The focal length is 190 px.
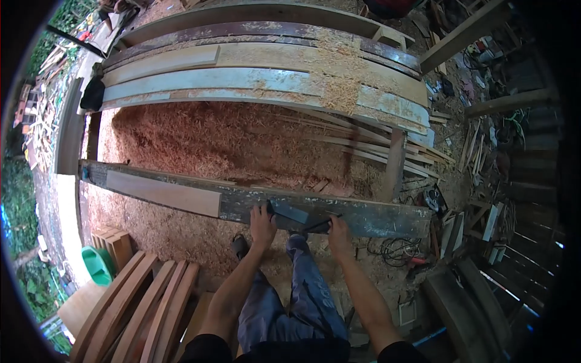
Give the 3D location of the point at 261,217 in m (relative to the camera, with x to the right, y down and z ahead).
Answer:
(-0.072, 0.107, 0.544)

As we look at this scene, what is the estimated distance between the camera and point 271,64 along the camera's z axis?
0.604m

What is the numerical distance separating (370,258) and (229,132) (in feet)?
4.219

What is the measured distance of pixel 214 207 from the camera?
23.88 inches

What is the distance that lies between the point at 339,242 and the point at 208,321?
40.4 cm

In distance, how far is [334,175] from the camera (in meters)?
1.049

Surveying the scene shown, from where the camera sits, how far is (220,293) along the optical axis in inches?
12.89

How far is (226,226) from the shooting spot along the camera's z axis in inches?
49.06

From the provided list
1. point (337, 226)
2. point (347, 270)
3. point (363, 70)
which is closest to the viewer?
point (347, 270)

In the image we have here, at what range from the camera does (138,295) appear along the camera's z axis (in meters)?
0.804

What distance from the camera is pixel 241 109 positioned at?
36.54 inches

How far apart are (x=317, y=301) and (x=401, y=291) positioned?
1316 millimetres

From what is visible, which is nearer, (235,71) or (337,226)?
(337,226)

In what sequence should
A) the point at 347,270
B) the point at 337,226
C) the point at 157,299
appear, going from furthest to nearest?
the point at 157,299 > the point at 337,226 > the point at 347,270

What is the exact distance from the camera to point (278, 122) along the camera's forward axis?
37.89 inches

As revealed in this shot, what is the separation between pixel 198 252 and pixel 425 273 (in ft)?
6.380

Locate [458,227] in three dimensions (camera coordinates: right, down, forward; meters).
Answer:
(1.417, 0.379, 1.004)

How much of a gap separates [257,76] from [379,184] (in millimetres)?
1011

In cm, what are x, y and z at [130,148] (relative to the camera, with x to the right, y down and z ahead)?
(-115.0, -24.6, 100.5)

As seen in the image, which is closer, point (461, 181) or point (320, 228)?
point (320, 228)

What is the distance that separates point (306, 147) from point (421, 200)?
98.9 centimetres

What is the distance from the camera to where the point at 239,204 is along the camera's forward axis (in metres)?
0.638
